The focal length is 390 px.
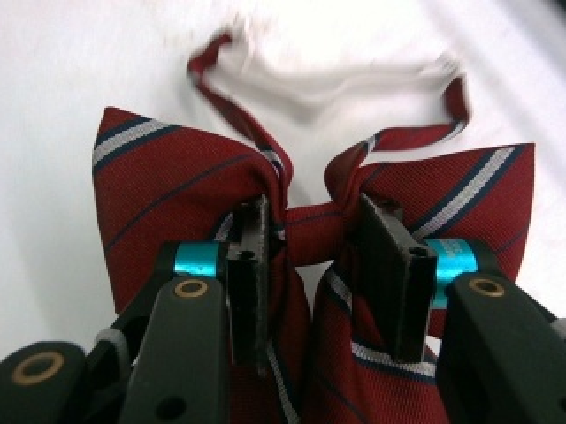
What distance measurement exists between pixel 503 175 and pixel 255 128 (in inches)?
3.57

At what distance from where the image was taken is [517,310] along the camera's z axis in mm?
62

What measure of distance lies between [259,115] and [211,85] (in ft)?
0.080

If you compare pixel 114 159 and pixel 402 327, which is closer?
pixel 402 327

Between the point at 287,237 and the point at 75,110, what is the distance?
0.374 feet

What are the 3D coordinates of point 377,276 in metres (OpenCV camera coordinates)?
(0.021, 0.014, 0.085)

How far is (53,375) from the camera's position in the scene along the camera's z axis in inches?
1.93

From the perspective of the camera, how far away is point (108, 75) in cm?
16.0

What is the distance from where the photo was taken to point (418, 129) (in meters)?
0.165

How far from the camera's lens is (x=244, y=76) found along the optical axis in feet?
0.544

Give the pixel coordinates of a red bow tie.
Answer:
[165, 195]

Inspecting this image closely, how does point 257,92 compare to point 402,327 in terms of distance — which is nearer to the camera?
point 402,327

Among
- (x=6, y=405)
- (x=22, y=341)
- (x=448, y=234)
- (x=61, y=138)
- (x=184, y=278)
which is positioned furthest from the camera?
(x=61, y=138)

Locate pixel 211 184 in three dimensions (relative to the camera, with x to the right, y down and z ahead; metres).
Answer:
(-0.018, -0.007, 0.098)

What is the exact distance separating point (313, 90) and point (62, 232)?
11.6 cm

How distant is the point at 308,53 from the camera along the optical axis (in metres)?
0.172

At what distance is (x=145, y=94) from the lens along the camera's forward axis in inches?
6.27

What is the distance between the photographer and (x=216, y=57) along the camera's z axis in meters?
0.167
